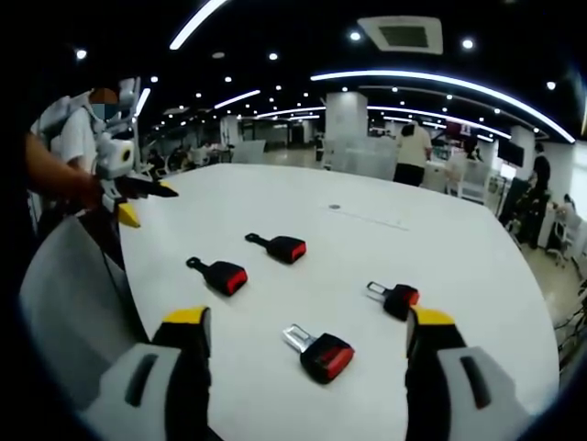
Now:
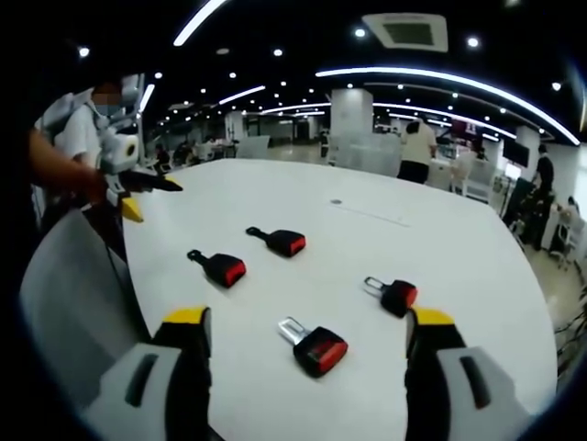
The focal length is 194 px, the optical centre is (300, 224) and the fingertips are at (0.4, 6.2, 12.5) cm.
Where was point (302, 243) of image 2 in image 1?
[302, 249]
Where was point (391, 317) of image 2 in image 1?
[394, 321]
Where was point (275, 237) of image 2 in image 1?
[275, 243]
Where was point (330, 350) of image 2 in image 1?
[337, 356]
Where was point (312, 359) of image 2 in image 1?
[320, 365]
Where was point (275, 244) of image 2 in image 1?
[276, 251]
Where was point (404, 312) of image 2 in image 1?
[407, 315]
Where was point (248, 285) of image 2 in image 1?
[249, 293]
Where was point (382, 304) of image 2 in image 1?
[384, 308]
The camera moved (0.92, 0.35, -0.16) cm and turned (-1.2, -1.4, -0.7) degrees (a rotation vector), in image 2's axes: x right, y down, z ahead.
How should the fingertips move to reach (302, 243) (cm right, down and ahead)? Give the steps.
Same point in image 1: (302, 249)
Lens distortion: small
Without the rotation = (302, 249) rotated by (1.2, 1.4, 0.7) degrees = (306, 245)
Disparity in x = 306 − 302 = 4 px, too small to triangulate
Estimated depth ≈ 37.9 cm
Right of the camera = (x − centre x) × depth / focal length = (302 − 300) × 37.9 / 194 = 0.4 cm
Down from the camera = (y − centre y) × depth / focal length = (243 − 224) × 37.9 / 194 = 3.7 cm
Offset = (right, down, depth) − fingertips = (0.4, 3.7, 37.9) − (0.4, 6.2, 12.5) = (0.0, -2.5, 25.4) cm
Between the fingers? no
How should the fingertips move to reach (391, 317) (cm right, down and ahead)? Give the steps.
Same point in image 1: (394, 321)
Lens distortion: too large to triangulate
Estimated depth ≈ 23.3 cm
Right of the camera ≈ 13.0 cm
Down from the camera ≈ 13.4 cm
Offset = (right, down, depth) − fingertips = (13.0, 13.4, 23.3) − (0.4, 6.2, 12.5) = (12.6, 7.2, 10.8) cm
Between the fingers? no
